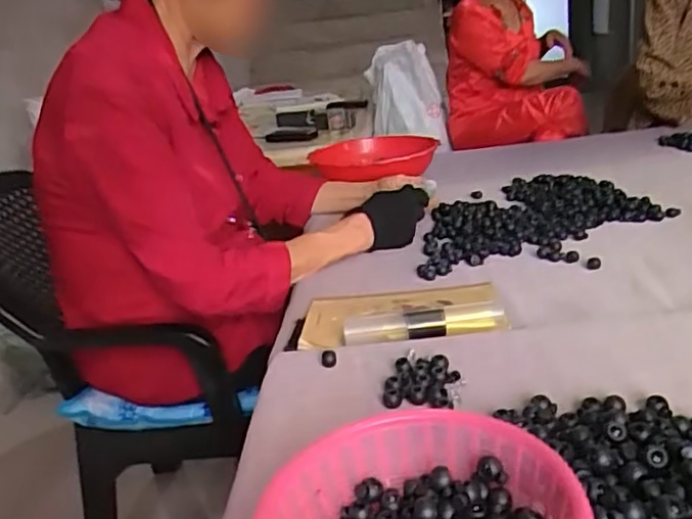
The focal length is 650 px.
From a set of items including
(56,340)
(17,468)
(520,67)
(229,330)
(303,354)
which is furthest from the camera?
(520,67)

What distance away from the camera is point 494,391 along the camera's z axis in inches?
19.81

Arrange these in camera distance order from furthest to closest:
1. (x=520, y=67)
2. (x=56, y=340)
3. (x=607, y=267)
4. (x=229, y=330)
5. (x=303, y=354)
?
(x=520, y=67) → (x=229, y=330) → (x=56, y=340) → (x=607, y=267) → (x=303, y=354)

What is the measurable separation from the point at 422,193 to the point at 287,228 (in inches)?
10.76

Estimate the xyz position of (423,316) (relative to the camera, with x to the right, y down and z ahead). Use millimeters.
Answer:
(74, 54, 612)

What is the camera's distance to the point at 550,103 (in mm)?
1865

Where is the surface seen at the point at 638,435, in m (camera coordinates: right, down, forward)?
(0.185, 0.112, 0.399)

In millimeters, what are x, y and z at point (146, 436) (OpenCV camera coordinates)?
(-283, 253, 940)

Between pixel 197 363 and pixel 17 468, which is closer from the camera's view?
pixel 197 363

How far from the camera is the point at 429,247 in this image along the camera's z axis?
881mm

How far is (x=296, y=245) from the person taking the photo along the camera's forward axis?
84.1 cm

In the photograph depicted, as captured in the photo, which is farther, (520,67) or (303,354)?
(520,67)

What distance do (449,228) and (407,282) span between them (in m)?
0.14

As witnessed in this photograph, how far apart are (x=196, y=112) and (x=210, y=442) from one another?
451mm

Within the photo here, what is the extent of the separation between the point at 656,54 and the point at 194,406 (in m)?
1.18

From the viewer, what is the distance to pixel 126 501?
1327 millimetres

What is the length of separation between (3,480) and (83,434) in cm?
68.0

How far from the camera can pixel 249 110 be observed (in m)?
2.85

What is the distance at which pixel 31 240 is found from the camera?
1028mm

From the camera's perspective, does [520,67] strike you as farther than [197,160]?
Yes

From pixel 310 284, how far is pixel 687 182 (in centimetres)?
65.2

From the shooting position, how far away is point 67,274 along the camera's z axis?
0.91 meters

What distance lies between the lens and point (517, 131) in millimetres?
1907
